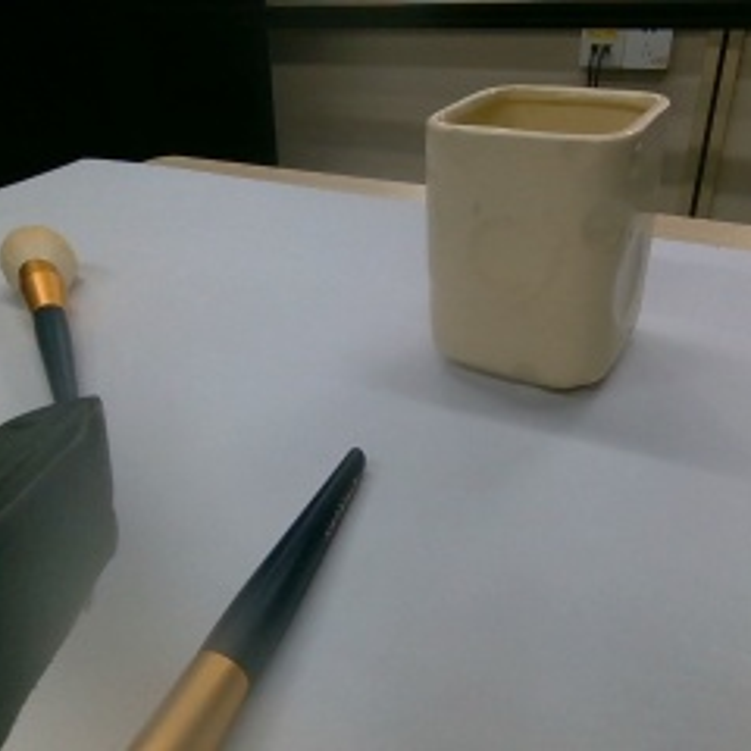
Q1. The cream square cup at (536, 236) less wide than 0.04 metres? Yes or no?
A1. no

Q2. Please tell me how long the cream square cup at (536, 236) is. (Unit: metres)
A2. 0.133 metres

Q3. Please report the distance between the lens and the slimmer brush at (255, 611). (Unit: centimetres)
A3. 19.1 centimetres

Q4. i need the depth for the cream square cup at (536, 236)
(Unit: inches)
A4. 10.0 inches

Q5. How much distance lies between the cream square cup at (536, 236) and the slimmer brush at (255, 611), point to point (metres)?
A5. 0.164 metres

